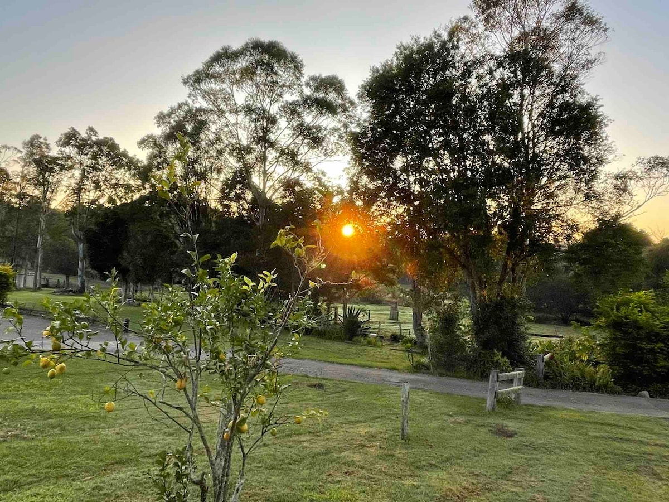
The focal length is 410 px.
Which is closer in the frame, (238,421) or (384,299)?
(238,421)

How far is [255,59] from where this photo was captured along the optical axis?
2264 cm

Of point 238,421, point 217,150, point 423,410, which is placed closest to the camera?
point 238,421

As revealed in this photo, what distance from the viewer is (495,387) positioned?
328 inches

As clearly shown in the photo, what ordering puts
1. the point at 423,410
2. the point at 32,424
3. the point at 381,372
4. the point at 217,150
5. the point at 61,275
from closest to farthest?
the point at 32,424, the point at 423,410, the point at 381,372, the point at 217,150, the point at 61,275

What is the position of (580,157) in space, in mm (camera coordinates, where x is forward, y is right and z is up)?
(12633, 7650, 2926)

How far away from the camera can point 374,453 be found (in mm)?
5648

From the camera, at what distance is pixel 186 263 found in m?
23.6

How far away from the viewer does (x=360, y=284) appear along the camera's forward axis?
24.8 meters

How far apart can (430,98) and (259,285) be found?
12.9 m

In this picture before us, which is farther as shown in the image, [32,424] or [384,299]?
[384,299]

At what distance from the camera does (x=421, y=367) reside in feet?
42.9

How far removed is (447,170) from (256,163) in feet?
44.4

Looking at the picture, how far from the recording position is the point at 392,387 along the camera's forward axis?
400 inches

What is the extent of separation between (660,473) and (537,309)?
126ft

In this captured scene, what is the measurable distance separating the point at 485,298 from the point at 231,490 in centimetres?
1138

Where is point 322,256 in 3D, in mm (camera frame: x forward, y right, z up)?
(2717, -80, -39)

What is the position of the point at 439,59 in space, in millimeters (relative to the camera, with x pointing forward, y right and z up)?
(14133, 3663, 6674)

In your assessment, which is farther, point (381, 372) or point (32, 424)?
point (381, 372)

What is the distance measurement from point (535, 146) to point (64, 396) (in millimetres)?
14168

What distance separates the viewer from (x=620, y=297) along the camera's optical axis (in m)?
12.1

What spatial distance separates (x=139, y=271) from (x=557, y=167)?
81.4 feet

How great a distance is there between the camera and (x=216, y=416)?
678 cm
